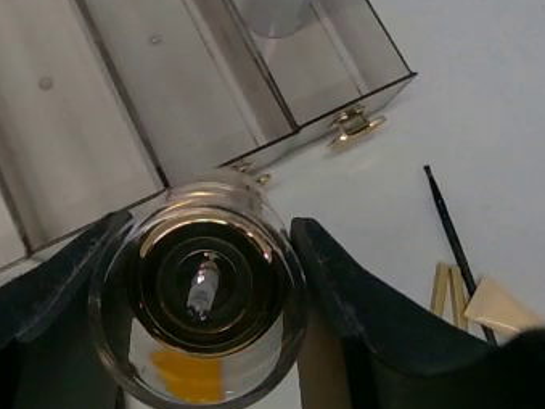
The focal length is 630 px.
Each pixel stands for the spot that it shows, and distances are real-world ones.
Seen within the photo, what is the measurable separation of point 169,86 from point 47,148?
3.51 inches

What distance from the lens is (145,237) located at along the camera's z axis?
110mm

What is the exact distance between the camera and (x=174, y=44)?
41.7 centimetres

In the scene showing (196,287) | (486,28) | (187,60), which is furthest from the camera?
(486,28)

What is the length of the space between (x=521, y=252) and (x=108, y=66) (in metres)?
0.298

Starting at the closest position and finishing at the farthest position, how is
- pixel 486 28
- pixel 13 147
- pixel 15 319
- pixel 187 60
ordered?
pixel 15 319 < pixel 13 147 < pixel 187 60 < pixel 486 28

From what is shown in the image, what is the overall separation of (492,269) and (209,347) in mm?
347

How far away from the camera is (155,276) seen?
107 millimetres

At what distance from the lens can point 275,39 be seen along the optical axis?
0.429 metres

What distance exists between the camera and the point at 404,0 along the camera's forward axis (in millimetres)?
448

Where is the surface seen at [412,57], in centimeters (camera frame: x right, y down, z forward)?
(9.8, -10.4, 44.1)

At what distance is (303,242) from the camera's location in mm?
124

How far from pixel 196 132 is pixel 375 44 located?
5.53 inches

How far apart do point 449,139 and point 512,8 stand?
115 mm

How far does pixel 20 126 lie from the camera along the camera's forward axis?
392mm

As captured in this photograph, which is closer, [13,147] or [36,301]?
[36,301]

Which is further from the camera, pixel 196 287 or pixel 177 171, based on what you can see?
pixel 177 171

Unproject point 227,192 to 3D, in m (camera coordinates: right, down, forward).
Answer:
(-0.009, -0.002, 0.119)

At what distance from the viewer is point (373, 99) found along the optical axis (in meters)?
0.375

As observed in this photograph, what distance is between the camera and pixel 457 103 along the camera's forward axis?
439mm

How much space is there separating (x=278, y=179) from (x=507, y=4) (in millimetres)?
218

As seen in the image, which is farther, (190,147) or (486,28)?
(486,28)

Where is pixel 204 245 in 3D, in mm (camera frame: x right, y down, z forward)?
(-12, 7, 110)
